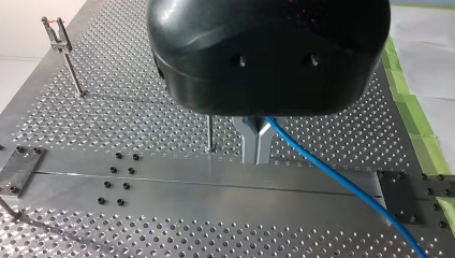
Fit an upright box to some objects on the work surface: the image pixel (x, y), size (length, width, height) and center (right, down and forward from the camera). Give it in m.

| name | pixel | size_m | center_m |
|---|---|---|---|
| thin metal rod | [210, 147] | [0.014, 0.013, 0.068] | [-0.030, 0.011, 0.567] |

